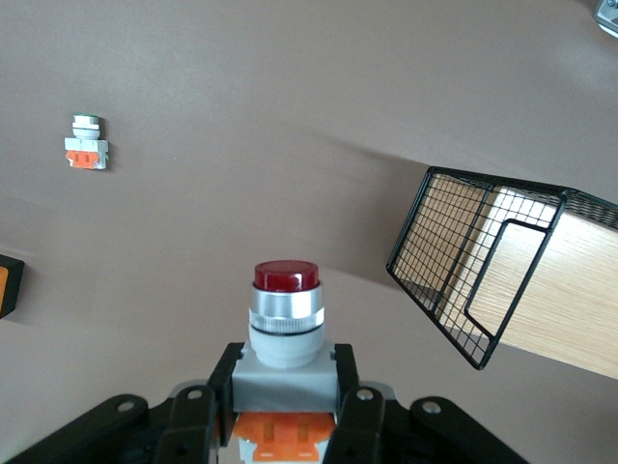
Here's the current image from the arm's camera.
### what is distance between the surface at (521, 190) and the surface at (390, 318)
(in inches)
The distance is about 11.0 in.

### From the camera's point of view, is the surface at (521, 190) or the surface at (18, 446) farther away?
The surface at (18, 446) lies farther out.

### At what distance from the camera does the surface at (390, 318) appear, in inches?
It's 22.0 in away.

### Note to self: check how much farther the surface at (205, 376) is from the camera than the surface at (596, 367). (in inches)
Something like 5.2 in.

